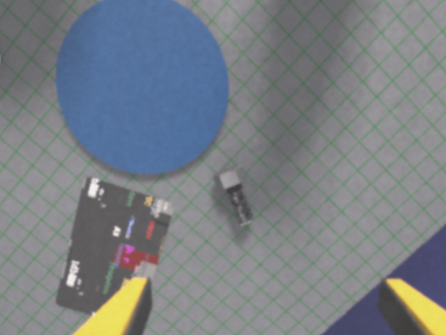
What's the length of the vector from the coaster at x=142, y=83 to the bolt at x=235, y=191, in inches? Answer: About 3 inches.
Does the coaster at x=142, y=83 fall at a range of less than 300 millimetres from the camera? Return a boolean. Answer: true
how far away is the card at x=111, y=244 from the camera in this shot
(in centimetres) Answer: Looks like 24 centimetres.
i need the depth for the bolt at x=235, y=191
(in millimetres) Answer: Close to 223 millimetres.
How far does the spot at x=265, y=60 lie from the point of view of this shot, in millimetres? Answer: The camera is 223 millimetres from the spot at x=265, y=60.
